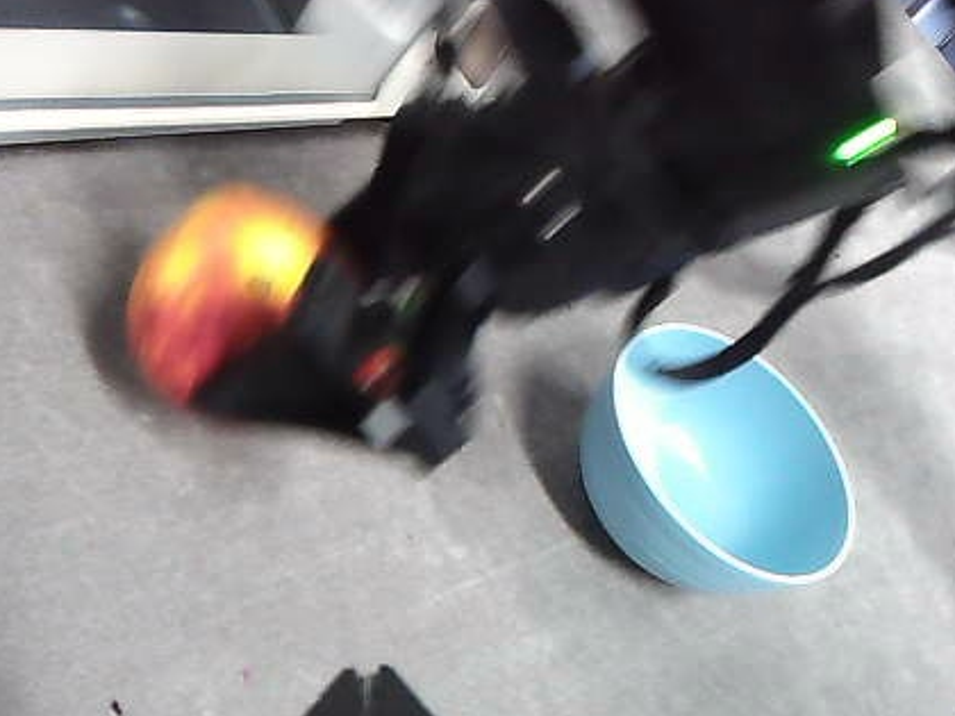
Input: How wide is the blue bowl, so I know how far to open the claw, in cm? Round it. Don't use digits.
Output: Twelve centimetres.
Input: Camera-to-blue bowl range, in cm? Round it. Don't use digits.
Output: Forty-nine centimetres.
